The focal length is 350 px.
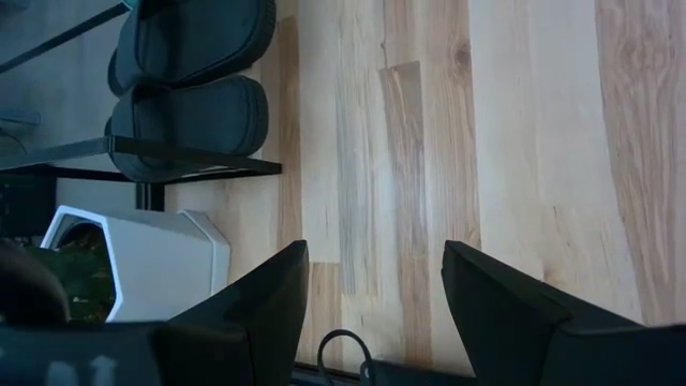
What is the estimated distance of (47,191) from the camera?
7.570 ft

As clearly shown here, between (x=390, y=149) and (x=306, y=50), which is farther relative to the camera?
(x=306, y=50)

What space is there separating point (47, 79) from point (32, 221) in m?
0.953

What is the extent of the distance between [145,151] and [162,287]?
5.90 inches

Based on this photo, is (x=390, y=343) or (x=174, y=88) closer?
(x=390, y=343)

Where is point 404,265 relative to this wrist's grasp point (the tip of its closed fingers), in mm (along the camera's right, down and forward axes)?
(44, 45, 210)

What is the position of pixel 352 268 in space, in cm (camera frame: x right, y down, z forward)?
(0.7, 7.1, 34.4)

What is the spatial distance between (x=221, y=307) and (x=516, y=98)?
0.949ft

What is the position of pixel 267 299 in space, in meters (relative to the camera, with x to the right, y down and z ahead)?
(-0.015, 0.020, 0.068)

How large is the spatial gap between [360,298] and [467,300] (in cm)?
26.2

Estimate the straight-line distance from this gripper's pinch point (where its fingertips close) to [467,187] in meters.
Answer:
0.211

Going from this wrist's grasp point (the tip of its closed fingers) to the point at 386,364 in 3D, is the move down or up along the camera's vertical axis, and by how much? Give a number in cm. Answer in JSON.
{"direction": "down", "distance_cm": 12.8}

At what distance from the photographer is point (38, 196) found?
226.6 cm

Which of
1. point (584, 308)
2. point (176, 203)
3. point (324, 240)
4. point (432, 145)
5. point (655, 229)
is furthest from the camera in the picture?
point (176, 203)

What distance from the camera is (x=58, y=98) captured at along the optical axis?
225.3cm

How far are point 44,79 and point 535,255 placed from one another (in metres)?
3.133

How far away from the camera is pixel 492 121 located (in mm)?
289

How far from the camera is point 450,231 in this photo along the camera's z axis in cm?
30.2

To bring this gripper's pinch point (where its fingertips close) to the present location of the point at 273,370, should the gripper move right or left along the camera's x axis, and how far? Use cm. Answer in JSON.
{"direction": "left", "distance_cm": 2.5}

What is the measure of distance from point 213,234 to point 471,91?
0.315 m

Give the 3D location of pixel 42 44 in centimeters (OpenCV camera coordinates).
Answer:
(-209.9, -105.0, 238.1)

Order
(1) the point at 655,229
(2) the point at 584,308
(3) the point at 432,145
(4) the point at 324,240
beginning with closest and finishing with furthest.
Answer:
(2) the point at 584,308 → (1) the point at 655,229 → (3) the point at 432,145 → (4) the point at 324,240

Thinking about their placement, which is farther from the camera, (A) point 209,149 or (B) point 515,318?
(A) point 209,149

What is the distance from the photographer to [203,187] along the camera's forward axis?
0.440m

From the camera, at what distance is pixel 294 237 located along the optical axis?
376mm

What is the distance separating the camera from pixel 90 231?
342 millimetres

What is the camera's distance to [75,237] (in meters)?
0.345
